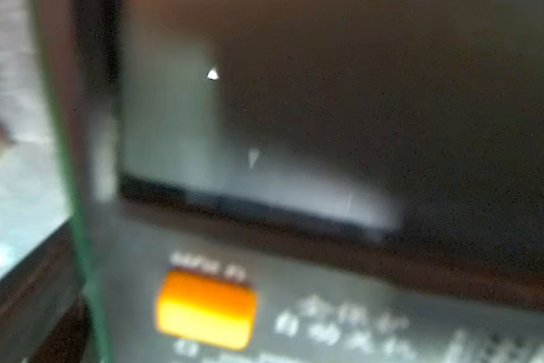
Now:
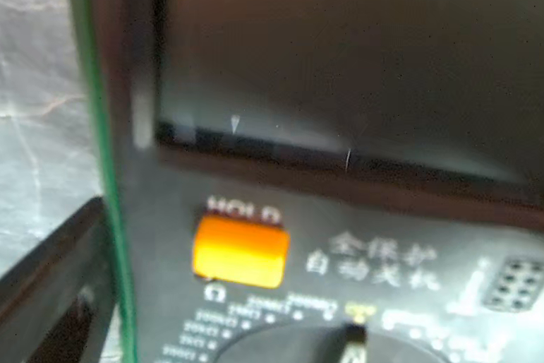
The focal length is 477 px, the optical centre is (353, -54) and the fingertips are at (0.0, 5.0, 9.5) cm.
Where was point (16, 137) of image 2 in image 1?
[39, 159]
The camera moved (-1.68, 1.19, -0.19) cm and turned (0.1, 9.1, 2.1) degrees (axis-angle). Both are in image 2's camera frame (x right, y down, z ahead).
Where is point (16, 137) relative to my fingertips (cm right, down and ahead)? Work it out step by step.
In image 1: (39, 159)
Lens distortion: small
With the camera's turn undone = (39, 159) rotated by (-0.1, -9.1, -2.1) degrees = (-74, 202)
Disparity in x = -74 - 16 = -90 px
Pixels from centre = -74 - 353 = -427 px
Depth = (focal length * move right - pixels from centre * move ahead) / disparity = (477 * (-1.68) - (-427) * (-0.19)) / (-90) = (-801.36 - 81.13) / (-90) = -882.49 / (-90) = 9.8 cm
Right of the camera ≈ -6.9 cm
Down from the camera ≈ 3.7 cm
Offset = (right, down, depth) - fingertips = (-6.9, 3.7, 9.8) - (0.0, 5.0, 9.5) = (-6.9, -1.3, 0.3) cm
Between the fingers? no
